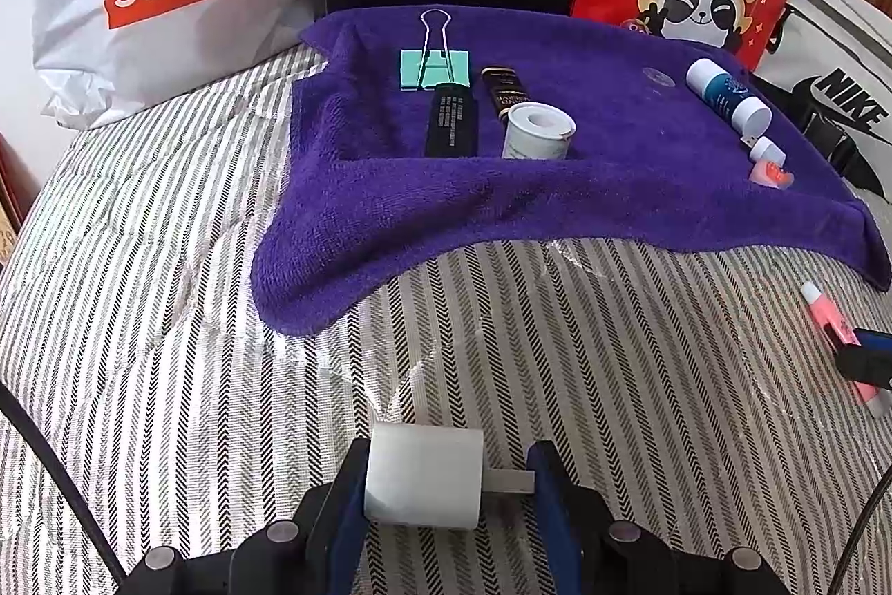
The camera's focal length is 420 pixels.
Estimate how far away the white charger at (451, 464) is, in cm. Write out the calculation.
Physical size ≈ 2.5 cm
Edges: (446, 528), (454, 427)
Apparent size = sqrt((454 - 446)^2 + (528 - 427)^2) = 101 px
Distance = focal length * physical size / apparent size = 420 * 2.5 / 101 = 10.4 cm
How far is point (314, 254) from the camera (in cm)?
13.4
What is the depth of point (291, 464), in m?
0.12
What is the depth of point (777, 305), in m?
0.17
